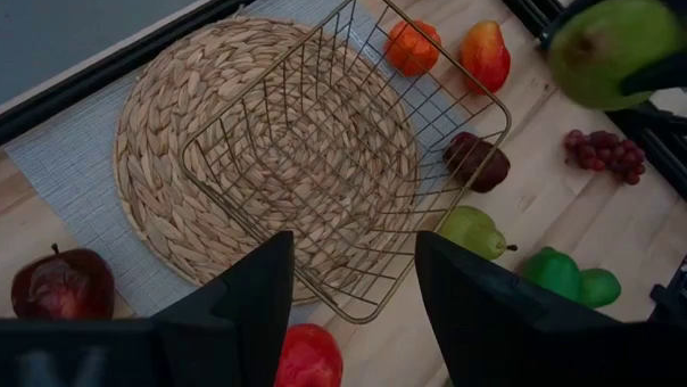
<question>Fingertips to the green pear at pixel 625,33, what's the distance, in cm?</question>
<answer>My estimate: 23.1 cm.</answer>
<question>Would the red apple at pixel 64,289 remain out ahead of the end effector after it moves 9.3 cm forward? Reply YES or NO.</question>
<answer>YES</answer>
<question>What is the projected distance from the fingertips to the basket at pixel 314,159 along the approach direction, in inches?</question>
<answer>13.9 in or so.</answer>
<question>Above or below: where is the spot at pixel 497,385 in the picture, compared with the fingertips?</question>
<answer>In the picture, the spot at pixel 497,385 is below the fingertips.</answer>
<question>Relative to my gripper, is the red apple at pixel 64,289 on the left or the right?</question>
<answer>From what I can see, left.</answer>
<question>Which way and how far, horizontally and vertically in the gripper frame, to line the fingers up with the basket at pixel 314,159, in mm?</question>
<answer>The in-plane displacement from the gripper axis to the basket at pixel 314,159 amounts to 25 mm to the left and 74 mm down.</answer>
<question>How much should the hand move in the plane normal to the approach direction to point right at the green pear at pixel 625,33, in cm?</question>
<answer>Shift 17.0 cm to the right and 6.6 cm up.</answer>
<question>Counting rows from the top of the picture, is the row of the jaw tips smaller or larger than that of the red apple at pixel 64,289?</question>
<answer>The row number is smaller for the jaw tips.</answer>
